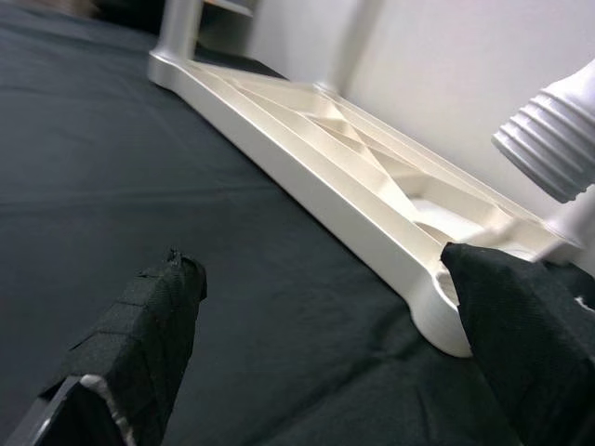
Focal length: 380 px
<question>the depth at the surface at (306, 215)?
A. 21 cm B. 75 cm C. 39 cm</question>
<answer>C.</answer>
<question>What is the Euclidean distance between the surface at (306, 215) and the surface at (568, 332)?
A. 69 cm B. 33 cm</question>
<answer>B.</answer>
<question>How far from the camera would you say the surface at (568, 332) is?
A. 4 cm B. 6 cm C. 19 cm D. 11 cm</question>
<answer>B.</answer>
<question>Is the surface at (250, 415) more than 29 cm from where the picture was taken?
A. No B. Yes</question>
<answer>A.</answer>
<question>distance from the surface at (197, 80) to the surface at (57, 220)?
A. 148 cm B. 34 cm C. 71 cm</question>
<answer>B.</answer>
